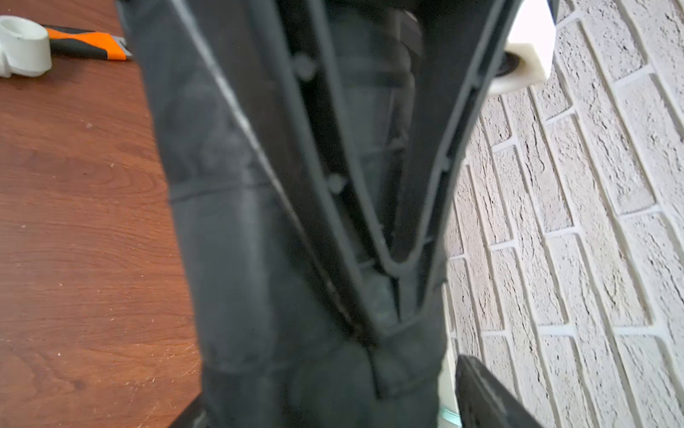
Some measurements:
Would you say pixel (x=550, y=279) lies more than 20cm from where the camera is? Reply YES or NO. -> YES.
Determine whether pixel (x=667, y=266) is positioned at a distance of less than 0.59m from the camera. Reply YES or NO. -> YES.
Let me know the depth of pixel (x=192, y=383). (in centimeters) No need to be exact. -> 30
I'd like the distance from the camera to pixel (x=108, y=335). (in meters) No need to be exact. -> 0.28
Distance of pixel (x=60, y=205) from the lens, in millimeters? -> 287
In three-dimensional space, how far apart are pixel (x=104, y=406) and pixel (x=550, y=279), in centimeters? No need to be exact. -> 55
